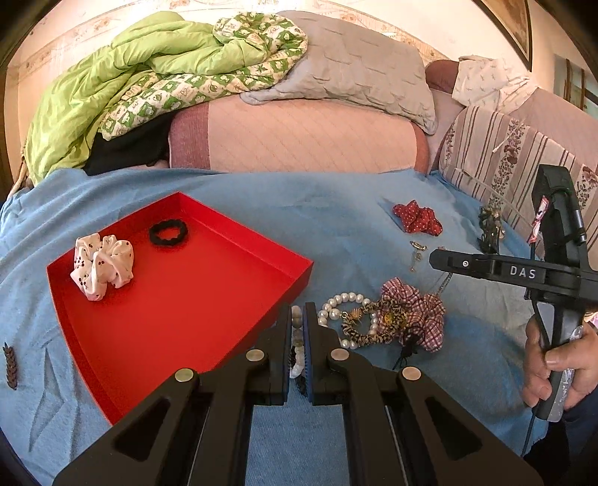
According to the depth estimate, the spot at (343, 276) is 0.276 m from the camera.
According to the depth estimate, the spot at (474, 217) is 0.480 m from the camera.
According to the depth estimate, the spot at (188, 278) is 0.233 m from the camera.
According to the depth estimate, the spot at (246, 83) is 0.429 m from the camera.
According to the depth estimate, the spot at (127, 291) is 0.199 m from the camera.
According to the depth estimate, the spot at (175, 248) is 0.264 m from the camera.
